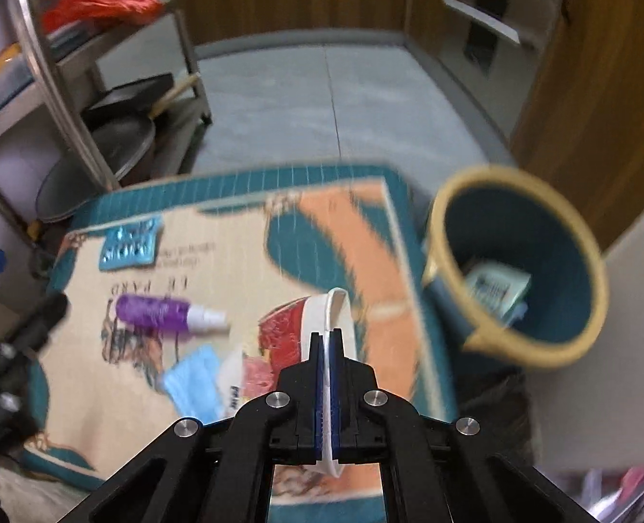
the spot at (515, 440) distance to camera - 14.7 inches.
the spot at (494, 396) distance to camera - 16.7 inches.
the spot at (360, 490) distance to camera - 7.4 inches.
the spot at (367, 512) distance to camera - 6.9 inches.
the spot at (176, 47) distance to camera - 44.7 inches.
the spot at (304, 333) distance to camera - 5.6 inches.
